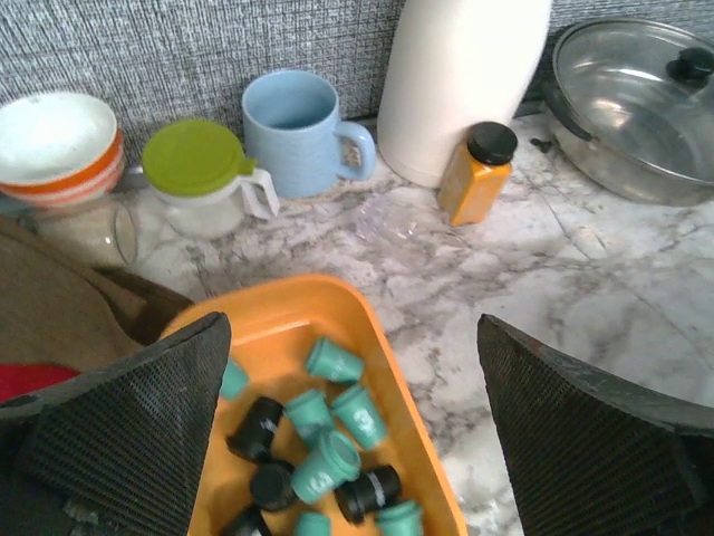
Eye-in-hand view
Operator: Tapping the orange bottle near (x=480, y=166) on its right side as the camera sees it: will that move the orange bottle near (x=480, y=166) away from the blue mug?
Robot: No.
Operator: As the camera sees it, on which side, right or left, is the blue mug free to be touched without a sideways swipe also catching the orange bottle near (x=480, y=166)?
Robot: Left.
